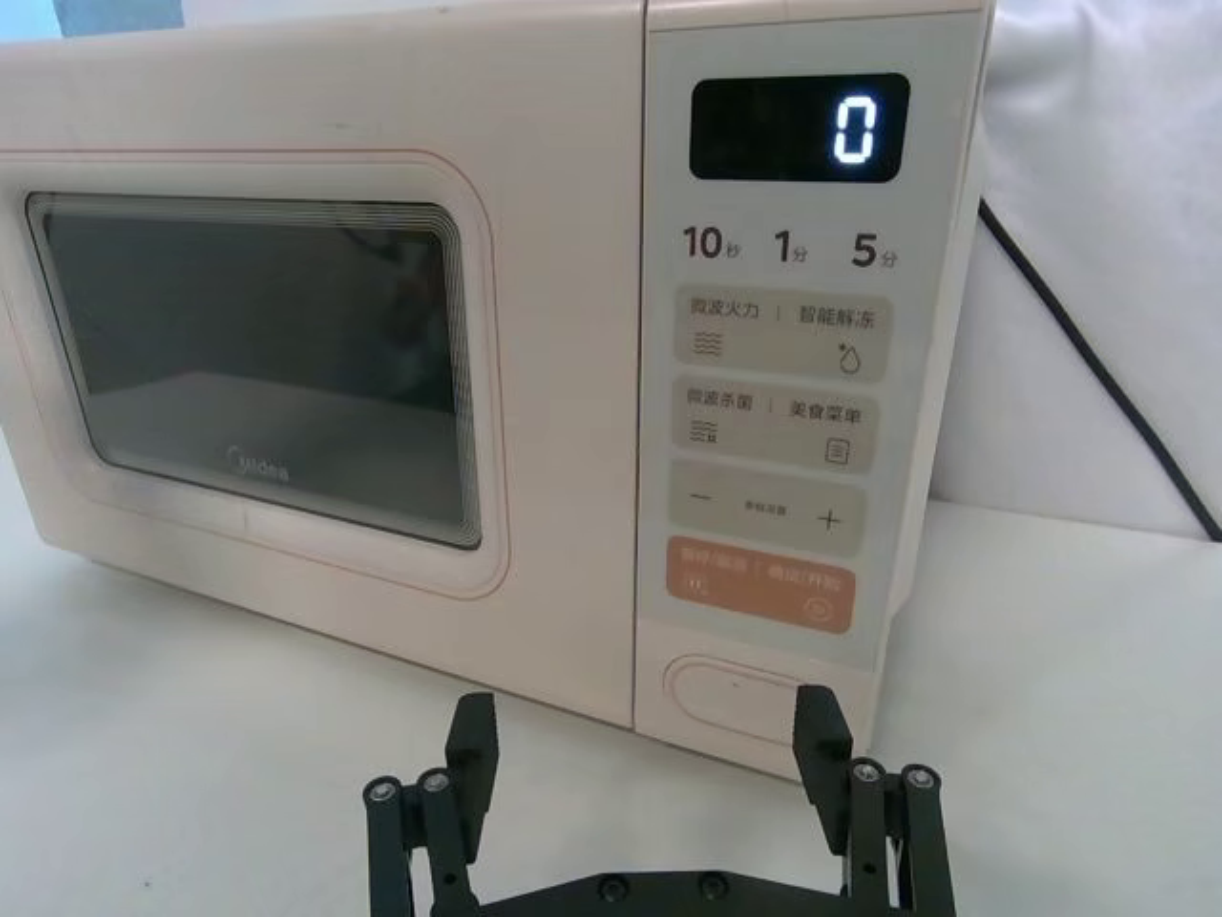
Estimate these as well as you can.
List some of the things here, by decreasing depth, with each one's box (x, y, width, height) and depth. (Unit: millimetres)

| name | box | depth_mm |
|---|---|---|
| black power cord | [980, 199, 242, 344] | 424 |
| pink microwave oven | [0, 0, 993, 774] | 227 |

